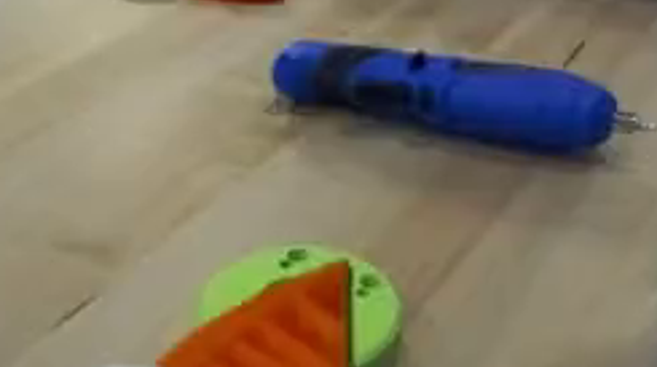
Judging by the image, how wide do you think the blue screwdriver @ (518, 105) is?
Answer: It measures about 0.04 meters.
Quick question, how long is the blue screwdriver @ (518, 105)?
Answer: It measures roughly 0.24 meters.
What's the camera depth reading for the blue screwdriver @ (518, 105)?
Answer: The camera is 0.55 meters from the blue screwdriver @ (518, 105).
